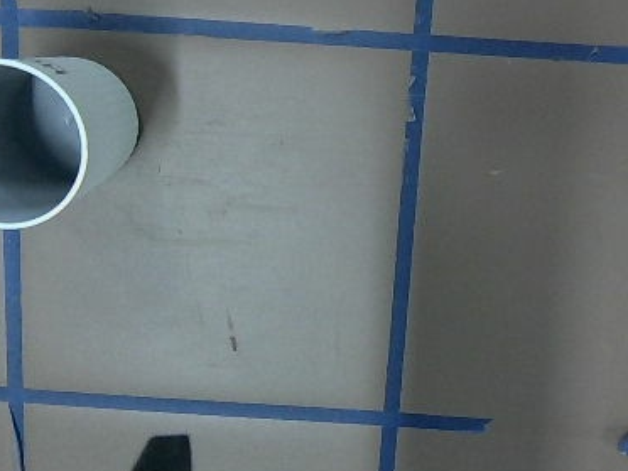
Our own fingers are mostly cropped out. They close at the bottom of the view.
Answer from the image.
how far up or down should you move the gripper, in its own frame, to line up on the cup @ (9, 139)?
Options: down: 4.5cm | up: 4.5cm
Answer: up: 4.5cm
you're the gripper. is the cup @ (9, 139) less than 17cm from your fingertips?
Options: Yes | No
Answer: No
